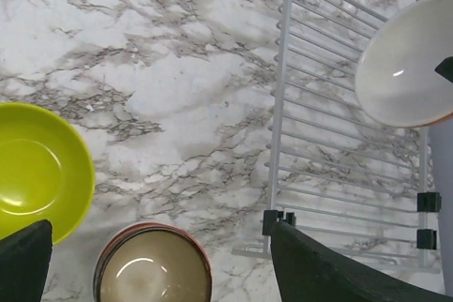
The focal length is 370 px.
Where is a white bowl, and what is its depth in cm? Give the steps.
Pixel: (400, 90)
Edge pixels: (414, 3), (414, 126)
Span in pixels = 126 - 3 = 123 px
Actual span ≈ 10.6 cm
Depth = focal length × actual span / span in pixels = 370 × 10.6 / 123 = 31.9 cm
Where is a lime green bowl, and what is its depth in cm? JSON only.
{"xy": [12, 167], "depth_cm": 30.8}
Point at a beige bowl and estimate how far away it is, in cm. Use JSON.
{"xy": [152, 278], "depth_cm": 38.6}
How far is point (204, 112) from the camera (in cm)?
48.0
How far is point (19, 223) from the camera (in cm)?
31.0
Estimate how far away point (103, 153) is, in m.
0.418
